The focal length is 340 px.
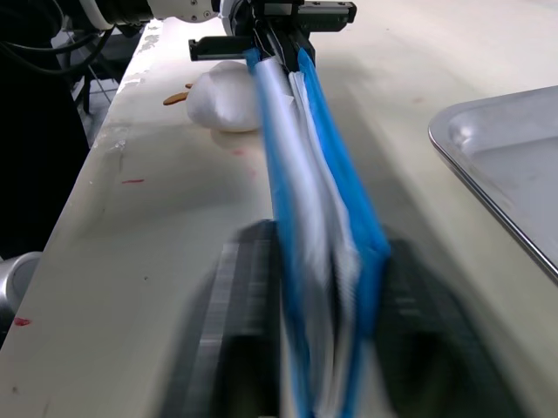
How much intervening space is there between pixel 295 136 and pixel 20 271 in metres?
0.299

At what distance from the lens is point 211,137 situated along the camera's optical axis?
28.0 centimetres

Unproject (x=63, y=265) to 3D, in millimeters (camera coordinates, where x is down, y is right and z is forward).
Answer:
(33, -122, 195)

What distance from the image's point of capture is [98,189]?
24.3 cm

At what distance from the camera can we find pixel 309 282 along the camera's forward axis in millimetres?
75

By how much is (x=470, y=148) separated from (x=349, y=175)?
17.1 cm

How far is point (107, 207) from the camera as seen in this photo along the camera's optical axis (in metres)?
0.229

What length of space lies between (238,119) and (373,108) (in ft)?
0.376

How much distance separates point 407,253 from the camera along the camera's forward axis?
0.236 ft

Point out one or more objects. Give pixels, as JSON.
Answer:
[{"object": "pack", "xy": [323, 210]}]

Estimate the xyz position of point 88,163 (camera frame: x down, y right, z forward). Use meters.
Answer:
(-0.034, -0.147, 0.266)

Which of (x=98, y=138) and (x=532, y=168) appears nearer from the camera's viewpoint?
(x=532, y=168)

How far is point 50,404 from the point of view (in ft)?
0.462

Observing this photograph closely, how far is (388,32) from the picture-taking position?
41.7cm

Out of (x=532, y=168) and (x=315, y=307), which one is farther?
(x=532, y=168)

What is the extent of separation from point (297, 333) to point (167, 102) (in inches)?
11.97

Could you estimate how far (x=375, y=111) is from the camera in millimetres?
284

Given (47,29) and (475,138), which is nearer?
(475,138)
